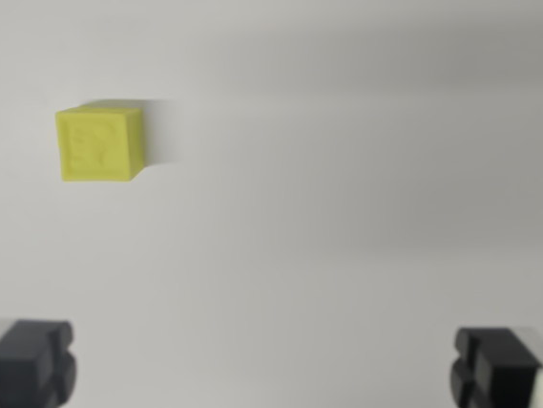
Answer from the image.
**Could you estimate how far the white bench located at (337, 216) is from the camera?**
Roughly 0.455 m.

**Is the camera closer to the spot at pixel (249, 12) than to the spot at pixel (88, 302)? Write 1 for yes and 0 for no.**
1

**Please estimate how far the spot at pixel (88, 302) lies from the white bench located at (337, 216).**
About 0.256 m apart.

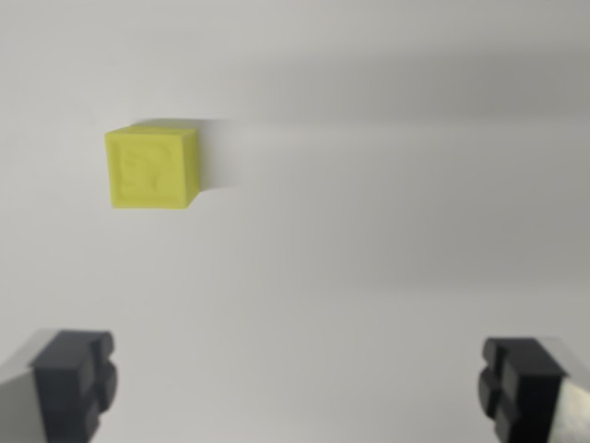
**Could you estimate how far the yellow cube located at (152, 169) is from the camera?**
Roughly 0.339 m.

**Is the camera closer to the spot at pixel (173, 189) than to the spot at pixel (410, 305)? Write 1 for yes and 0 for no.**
1

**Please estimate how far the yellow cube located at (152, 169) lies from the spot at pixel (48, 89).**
About 0.114 m apart.

